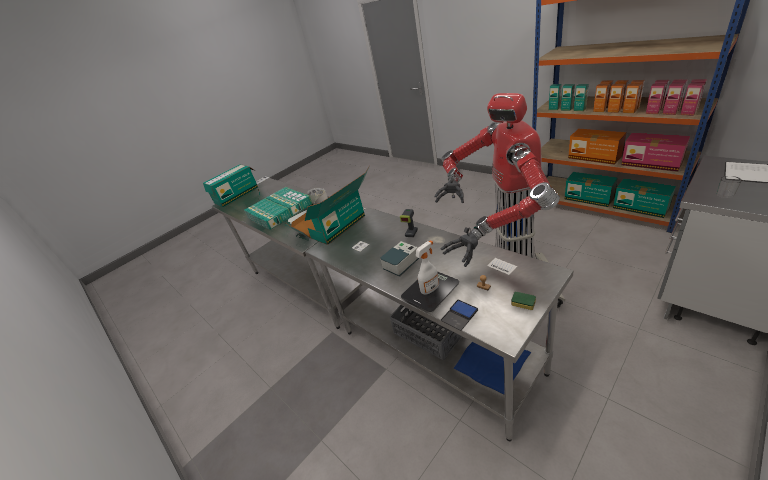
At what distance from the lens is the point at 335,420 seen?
2.242 meters

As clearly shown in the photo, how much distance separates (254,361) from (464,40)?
3.658m

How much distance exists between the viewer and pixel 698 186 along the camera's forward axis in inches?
78.33

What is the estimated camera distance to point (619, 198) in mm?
3138

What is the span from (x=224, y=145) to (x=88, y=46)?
1659 mm

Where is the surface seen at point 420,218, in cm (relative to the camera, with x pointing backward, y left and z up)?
(-391.9, -39.9, 23.5)

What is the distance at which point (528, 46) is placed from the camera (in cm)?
335.1

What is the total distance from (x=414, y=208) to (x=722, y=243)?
2.675m

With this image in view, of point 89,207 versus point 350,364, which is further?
point 89,207

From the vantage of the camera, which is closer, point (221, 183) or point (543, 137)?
point (221, 183)

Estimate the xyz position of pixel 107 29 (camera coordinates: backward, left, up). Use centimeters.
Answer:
(-376.5, 290.4, 221.1)

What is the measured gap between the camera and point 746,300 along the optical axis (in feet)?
6.436

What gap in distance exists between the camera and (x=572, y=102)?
301.8 cm

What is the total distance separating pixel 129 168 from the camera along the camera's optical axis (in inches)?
166.59

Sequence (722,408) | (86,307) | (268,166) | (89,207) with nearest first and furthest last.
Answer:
(722,408) → (86,307) → (89,207) → (268,166)

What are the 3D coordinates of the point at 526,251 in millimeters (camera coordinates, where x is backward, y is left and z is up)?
(-2422, -963, -78)

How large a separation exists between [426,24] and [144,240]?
14.023ft

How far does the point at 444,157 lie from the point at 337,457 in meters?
1.984

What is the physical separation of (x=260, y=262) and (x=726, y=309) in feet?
11.306

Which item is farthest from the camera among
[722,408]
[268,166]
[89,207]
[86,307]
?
[268,166]

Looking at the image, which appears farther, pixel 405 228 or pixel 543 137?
pixel 543 137

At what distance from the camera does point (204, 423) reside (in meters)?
2.414

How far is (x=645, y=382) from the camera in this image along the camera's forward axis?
2047mm
